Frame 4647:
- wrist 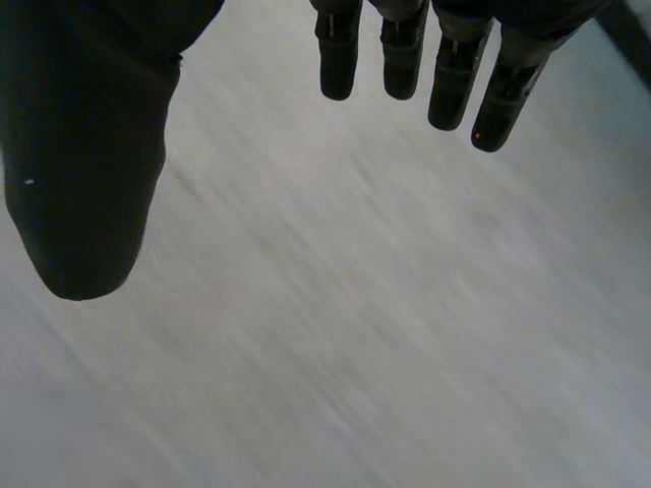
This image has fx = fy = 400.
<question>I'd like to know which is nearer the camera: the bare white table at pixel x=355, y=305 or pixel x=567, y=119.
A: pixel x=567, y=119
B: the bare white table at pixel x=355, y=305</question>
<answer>B: the bare white table at pixel x=355, y=305</answer>
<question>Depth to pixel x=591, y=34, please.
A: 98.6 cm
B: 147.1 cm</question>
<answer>A: 98.6 cm</answer>
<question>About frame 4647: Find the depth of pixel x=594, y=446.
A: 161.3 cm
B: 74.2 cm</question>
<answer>B: 74.2 cm</answer>
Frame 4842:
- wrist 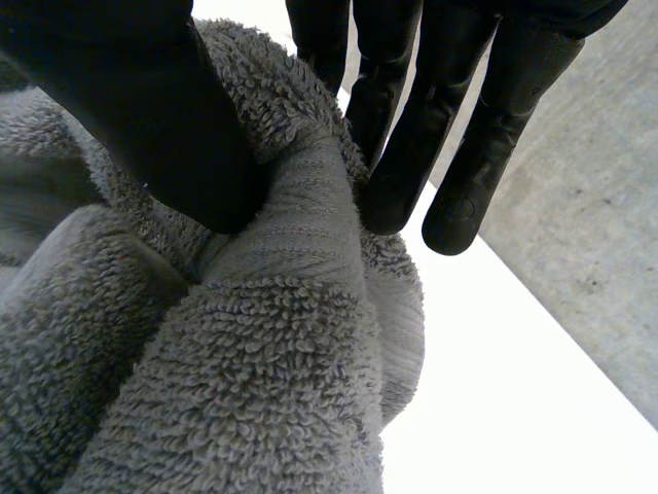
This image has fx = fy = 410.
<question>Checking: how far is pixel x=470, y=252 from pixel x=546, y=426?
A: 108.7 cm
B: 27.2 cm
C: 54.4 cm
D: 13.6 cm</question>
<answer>B: 27.2 cm</answer>
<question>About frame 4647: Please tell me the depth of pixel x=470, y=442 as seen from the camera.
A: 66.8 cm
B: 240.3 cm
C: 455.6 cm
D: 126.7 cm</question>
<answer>A: 66.8 cm</answer>
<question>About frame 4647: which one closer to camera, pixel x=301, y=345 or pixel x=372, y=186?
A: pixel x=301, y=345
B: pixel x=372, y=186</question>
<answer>A: pixel x=301, y=345</answer>
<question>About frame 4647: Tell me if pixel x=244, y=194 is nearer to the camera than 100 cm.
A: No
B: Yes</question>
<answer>B: Yes</answer>
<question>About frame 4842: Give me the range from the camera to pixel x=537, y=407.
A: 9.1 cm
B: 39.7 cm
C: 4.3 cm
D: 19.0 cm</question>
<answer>B: 39.7 cm</answer>
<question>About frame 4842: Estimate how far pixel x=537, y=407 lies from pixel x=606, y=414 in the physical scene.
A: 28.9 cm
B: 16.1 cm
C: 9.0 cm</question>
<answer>B: 16.1 cm</answer>
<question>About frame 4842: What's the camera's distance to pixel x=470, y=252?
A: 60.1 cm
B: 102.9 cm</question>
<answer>A: 60.1 cm</answer>
